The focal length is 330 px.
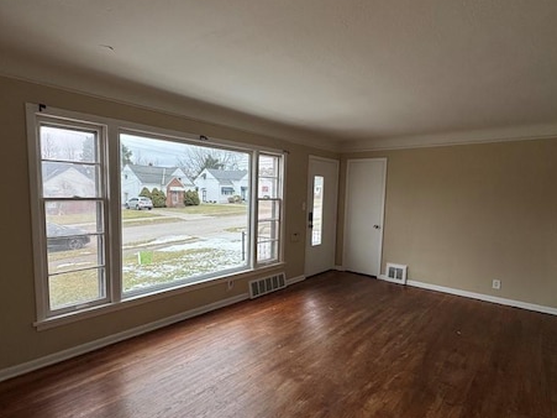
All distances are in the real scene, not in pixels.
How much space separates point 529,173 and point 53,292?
18.5 feet

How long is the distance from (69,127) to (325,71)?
219 centimetres

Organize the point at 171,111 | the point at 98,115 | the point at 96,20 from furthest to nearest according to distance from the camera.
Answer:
the point at 171,111, the point at 98,115, the point at 96,20

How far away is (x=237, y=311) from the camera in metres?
4.06

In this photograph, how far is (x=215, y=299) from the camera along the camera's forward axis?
4.10 meters

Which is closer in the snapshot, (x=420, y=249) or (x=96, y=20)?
(x=96, y=20)

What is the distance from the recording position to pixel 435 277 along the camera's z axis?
17.4 ft

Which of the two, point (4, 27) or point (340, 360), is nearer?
point (4, 27)

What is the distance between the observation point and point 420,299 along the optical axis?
15.7ft

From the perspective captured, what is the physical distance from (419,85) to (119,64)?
2469 mm

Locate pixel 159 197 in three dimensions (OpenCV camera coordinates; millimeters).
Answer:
(-1313, -120, 3560)

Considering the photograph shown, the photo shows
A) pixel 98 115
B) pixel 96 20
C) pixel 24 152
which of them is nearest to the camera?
pixel 96 20

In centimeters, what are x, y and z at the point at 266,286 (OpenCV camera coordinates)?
(-20, 114, 480)

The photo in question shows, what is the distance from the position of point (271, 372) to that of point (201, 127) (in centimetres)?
270

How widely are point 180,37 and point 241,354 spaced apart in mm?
2560

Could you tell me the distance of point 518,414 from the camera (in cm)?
235

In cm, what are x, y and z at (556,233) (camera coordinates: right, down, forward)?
(347, 32, 445)

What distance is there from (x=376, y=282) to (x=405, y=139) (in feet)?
7.77

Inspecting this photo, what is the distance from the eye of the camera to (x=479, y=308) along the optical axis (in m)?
4.56

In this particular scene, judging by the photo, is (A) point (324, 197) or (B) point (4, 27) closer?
(B) point (4, 27)

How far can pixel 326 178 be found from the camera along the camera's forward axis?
6039mm

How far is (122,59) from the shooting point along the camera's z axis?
2.42 m

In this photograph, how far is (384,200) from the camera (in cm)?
579
